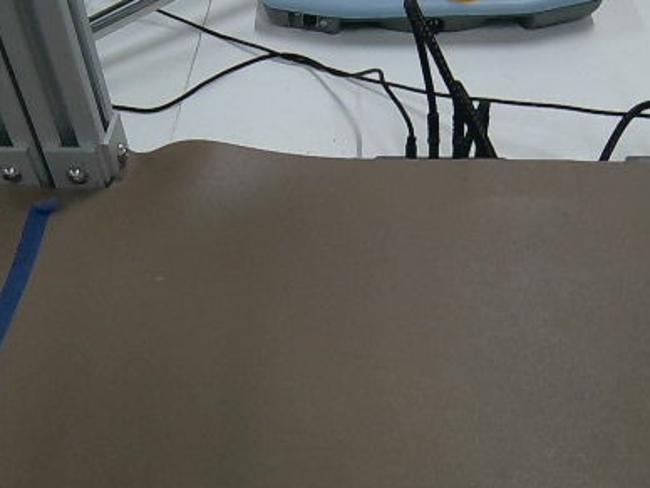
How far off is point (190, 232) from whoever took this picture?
37.4 cm
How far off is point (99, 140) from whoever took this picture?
37.3 cm
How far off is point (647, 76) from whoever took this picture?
63.4 cm
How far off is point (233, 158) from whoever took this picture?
40.7 cm
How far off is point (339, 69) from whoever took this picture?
65.3 cm
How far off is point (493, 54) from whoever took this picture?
66.1 cm
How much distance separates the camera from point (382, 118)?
60.5 cm
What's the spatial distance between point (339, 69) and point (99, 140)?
31.9 cm
